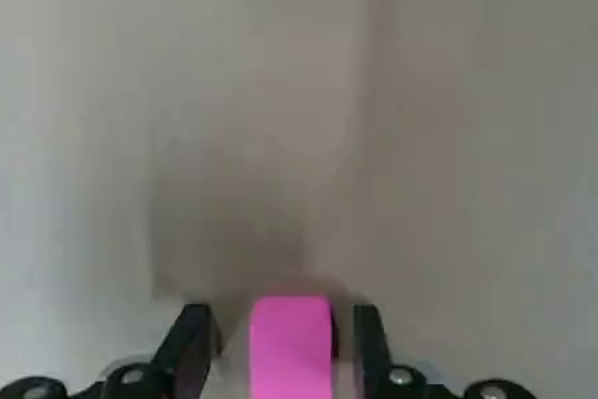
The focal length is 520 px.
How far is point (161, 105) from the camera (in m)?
0.145
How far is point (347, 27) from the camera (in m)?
0.140
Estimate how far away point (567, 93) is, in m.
0.142
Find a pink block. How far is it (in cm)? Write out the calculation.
Position in the image: (289, 327)
Opposite edges: (250, 358), (331, 358)
Span in the image = 331 - 250 = 81 px
True span ~ 2.3 cm
Distance = focal length * true span / span in the image = 520 * 2.3 / 81 = 14.8 cm
